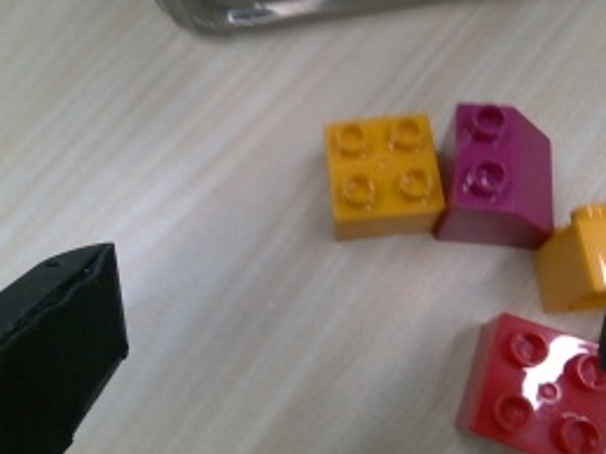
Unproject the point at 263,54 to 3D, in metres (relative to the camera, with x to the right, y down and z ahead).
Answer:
(-0.014, -0.063, 0.187)

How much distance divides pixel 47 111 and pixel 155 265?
7.4 cm

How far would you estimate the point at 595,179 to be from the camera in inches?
6.37

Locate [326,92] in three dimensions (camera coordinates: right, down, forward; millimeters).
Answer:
(8, -47, 180)

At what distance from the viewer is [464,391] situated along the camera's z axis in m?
0.143

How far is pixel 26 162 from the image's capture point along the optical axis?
18.0cm

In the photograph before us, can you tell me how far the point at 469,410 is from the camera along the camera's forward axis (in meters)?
0.129

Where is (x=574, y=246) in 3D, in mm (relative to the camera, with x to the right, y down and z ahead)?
(70, 5, 128)

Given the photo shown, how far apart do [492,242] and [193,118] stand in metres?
0.109

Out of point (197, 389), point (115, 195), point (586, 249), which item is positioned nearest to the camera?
point (586, 249)

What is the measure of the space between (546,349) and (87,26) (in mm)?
194

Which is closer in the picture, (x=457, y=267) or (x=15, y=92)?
(x=457, y=267)

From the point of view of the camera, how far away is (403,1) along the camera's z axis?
18.6cm

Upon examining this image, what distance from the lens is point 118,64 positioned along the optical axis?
19.1 cm

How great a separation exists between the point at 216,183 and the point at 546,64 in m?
0.122

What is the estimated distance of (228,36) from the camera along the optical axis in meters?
0.191

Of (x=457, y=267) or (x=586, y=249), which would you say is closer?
(x=586, y=249)

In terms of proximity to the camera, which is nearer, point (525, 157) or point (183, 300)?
point (525, 157)

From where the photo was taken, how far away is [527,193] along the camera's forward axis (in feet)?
0.448

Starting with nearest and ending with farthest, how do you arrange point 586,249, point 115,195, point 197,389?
point 586,249, point 197,389, point 115,195

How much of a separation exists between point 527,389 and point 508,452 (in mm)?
27

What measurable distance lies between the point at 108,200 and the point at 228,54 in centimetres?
6.8

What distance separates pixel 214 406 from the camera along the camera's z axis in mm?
148
